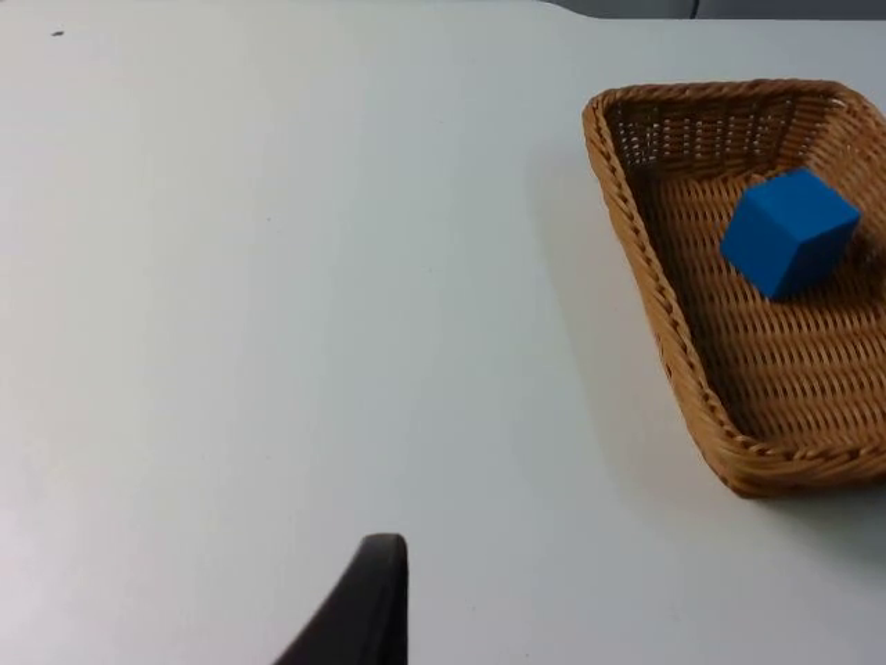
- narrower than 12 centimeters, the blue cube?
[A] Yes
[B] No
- [A] Yes
